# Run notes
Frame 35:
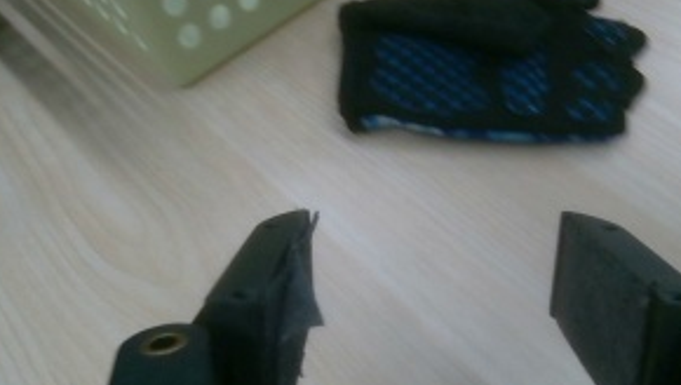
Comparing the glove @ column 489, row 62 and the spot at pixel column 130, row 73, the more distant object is the spot at pixel column 130, row 73.
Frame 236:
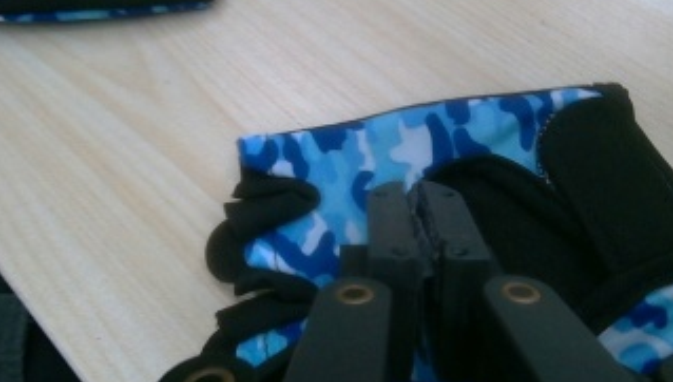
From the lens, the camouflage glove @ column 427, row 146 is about 0.10 m away.
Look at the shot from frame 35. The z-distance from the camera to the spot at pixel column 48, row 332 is 0.17 m.
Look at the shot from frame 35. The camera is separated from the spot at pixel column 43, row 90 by 0.24 m.
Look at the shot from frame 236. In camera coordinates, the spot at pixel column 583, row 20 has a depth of 0.14 m.
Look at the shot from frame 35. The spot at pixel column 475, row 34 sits 0.20 m from the camera.
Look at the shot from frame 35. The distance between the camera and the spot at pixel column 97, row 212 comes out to 0.20 m.
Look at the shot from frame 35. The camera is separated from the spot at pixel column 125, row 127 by 0.22 m.
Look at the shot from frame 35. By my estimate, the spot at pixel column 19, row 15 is 0.27 m from the camera.
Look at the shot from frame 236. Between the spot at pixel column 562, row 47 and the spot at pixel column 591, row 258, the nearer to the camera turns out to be the spot at pixel column 591, row 258.
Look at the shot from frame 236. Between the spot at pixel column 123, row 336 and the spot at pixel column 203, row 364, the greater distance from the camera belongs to the spot at pixel column 123, row 336.
